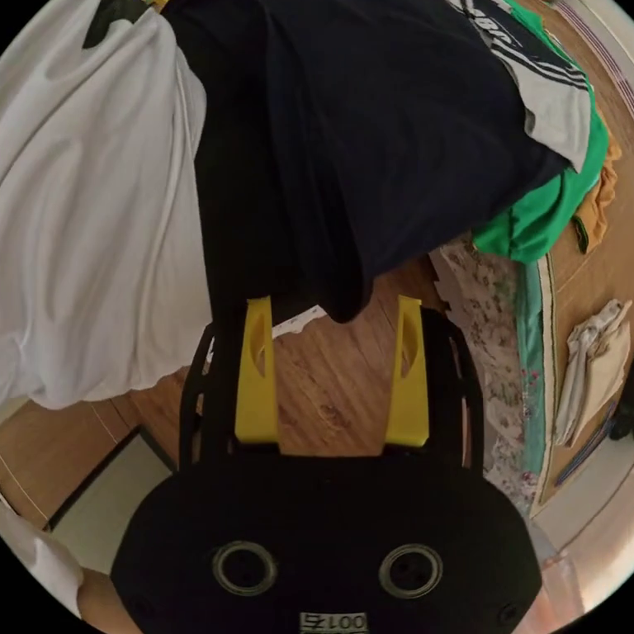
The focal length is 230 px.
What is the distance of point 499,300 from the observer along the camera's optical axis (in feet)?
1.166

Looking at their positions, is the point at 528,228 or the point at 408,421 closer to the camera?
the point at 408,421

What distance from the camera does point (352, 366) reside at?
81.9 cm

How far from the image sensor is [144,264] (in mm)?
117

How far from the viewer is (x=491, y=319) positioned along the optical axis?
0.409 m

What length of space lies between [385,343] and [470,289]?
15.98 inches

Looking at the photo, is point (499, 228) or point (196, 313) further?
point (499, 228)

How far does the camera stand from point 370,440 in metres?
0.974

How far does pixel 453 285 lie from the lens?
571 millimetres

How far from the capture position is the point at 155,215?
11.1cm

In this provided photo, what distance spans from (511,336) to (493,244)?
205 millimetres

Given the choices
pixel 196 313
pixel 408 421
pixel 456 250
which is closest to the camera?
pixel 408 421

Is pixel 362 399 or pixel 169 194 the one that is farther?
pixel 362 399

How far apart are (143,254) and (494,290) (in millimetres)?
504

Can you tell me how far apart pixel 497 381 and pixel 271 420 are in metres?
0.662

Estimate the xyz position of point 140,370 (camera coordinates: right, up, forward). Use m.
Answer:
(-0.143, -0.045, 0.154)

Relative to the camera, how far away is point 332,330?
0.765 metres

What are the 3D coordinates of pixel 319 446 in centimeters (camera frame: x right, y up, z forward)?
(0.5, -57.0, 93.9)

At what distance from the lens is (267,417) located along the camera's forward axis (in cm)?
6.6

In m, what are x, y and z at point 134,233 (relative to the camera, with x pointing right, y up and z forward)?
(-0.106, 0.046, 0.103)

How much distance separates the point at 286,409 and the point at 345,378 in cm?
25.4

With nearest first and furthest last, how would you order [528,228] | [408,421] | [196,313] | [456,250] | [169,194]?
[408,421]
[169,194]
[196,313]
[528,228]
[456,250]

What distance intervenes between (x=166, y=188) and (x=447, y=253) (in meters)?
0.535
